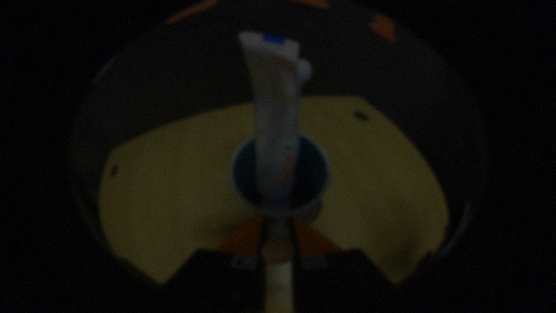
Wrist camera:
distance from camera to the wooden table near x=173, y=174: 221 millimeters.
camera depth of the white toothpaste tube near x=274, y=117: 85 millimeters.
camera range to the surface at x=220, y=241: 158 millimeters.
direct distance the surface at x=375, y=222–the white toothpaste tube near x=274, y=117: 245 millimeters.
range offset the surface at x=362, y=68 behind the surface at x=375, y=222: 117 millimeters.
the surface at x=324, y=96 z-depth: 395 millimeters.
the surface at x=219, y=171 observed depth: 232 millimeters.
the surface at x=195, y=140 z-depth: 276 millimeters.
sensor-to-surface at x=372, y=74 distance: 313 millimeters.
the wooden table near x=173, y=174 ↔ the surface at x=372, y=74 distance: 665 millimeters.
